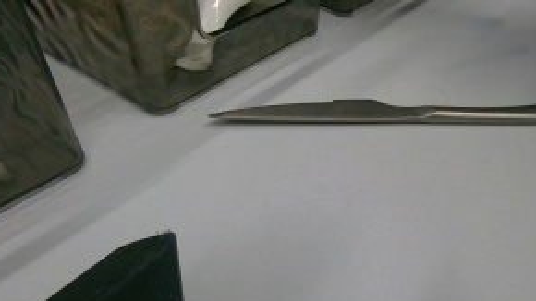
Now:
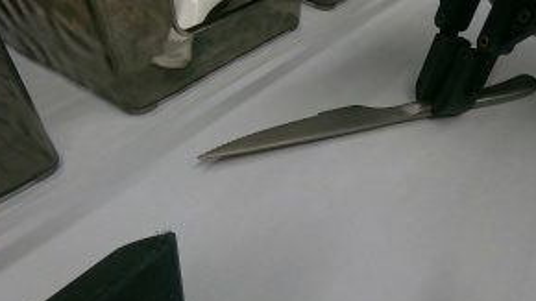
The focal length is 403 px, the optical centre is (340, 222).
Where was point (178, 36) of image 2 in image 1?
[201, 39]
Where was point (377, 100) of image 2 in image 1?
[393, 102]
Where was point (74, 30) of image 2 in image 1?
[102, 33]
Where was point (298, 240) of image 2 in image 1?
[314, 241]
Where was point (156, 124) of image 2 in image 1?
[177, 125]
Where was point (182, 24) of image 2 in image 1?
[205, 28]
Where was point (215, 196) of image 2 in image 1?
[233, 196]
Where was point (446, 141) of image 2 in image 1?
[461, 146]
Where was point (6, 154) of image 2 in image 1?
[35, 150]
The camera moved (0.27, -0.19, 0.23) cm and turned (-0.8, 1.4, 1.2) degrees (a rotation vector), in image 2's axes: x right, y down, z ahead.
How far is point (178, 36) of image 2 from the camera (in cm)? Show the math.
Match in image 1: (201, 39)
Lens distortion: small
Without the rotation = (201, 39) rotated by (0.8, -1.4, -1.2) degrees = (185, 34)
Parallax in x = 185 - 178 = 7 px, too small to triangulate
Estimated depth ~ 20.3 cm
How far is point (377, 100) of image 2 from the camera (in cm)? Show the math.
Match in image 1: (393, 102)
Lens distortion: small
Without the rotation = (393, 102) rotated by (0.8, -1.4, -1.2) degrees = (381, 95)
Parallax in y = 95 - 100 = -5 px, too small to triangulate
Estimated depth ~ 24.5 cm
